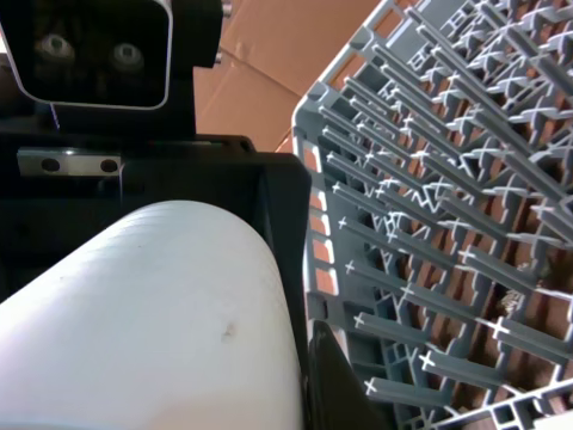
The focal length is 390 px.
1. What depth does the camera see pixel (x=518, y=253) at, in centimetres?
I'd estimate 31.4 cm.
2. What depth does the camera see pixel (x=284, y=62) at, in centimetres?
I'd estimate 73.3 cm.
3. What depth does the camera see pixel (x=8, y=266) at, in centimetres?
I'd estimate 15.1 cm.
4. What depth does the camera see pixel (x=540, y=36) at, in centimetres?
I'd estimate 36.3 cm.
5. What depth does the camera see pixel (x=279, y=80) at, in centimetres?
I'd estimate 75.7 cm.
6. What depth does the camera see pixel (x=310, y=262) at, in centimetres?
I'd estimate 40.3 cm.
